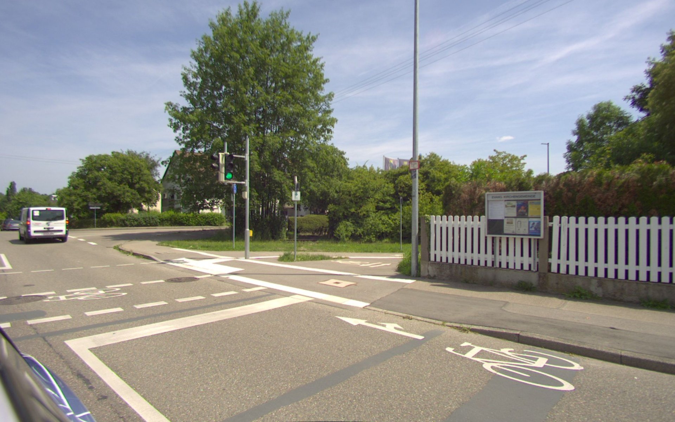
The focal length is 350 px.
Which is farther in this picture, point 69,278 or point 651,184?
point 69,278

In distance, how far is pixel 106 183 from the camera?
42486 millimetres

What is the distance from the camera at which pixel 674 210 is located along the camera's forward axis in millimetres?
5544

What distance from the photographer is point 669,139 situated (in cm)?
1301

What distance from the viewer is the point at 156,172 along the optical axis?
187 ft

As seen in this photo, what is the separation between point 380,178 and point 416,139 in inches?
659

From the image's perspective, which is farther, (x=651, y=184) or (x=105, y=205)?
(x=105, y=205)

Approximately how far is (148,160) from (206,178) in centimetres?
4235

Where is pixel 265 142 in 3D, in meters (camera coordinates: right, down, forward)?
(-3.91, -3.84, 20.68)

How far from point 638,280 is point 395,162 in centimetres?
3464

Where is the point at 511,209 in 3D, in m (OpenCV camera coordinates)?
(3.45, 0.00, 6.74)

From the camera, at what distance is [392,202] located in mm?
23630

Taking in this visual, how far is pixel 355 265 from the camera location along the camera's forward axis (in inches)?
432

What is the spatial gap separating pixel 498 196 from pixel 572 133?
2379 cm

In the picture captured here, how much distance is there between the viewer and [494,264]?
696 cm

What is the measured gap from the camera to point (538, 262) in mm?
6488

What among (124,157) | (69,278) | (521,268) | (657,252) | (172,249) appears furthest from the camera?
(124,157)

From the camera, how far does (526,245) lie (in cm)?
686

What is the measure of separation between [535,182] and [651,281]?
232 cm

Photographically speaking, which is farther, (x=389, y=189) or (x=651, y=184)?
(x=389, y=189)

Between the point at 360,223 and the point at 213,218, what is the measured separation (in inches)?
1080

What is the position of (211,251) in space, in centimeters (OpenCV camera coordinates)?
(-518, 175, 1506)

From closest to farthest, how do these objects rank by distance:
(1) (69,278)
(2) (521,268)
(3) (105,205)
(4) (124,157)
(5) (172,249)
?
(2) (521,268), (1) (69,278), (5) (172,249), (3) (105,205), (4) (124,157)
